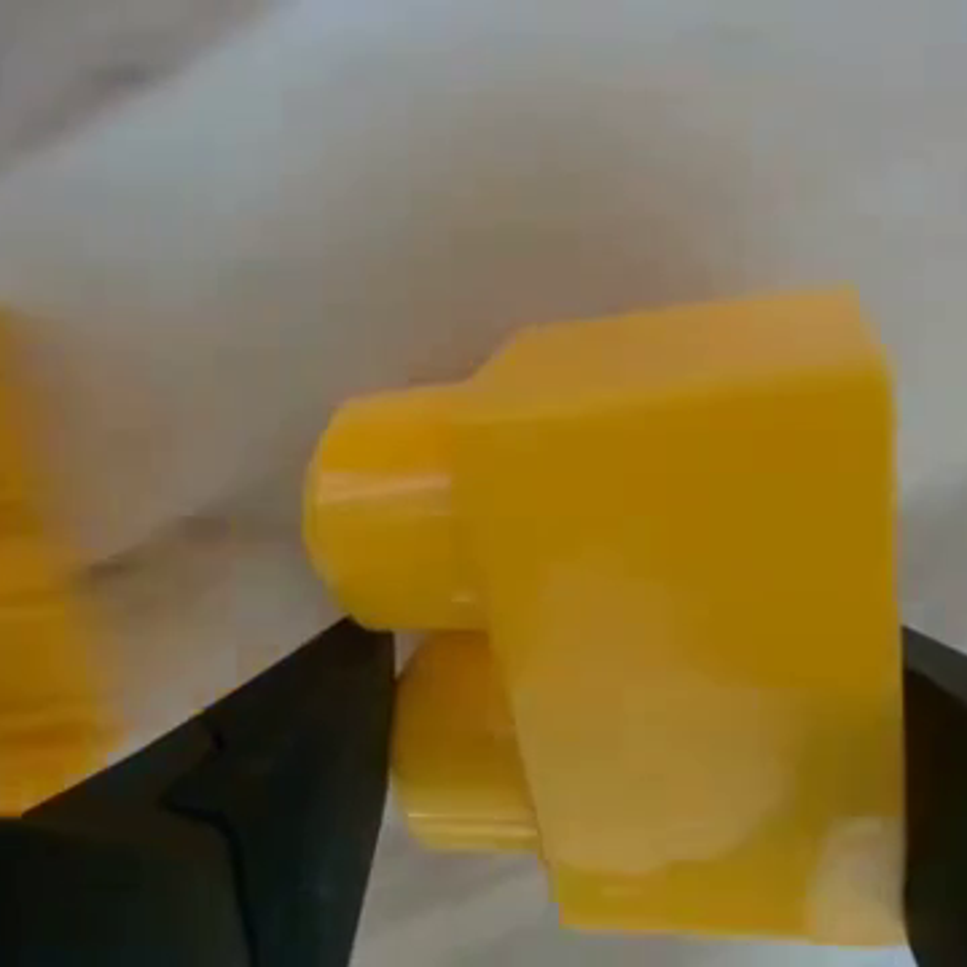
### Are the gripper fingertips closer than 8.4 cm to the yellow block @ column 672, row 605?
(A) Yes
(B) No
A

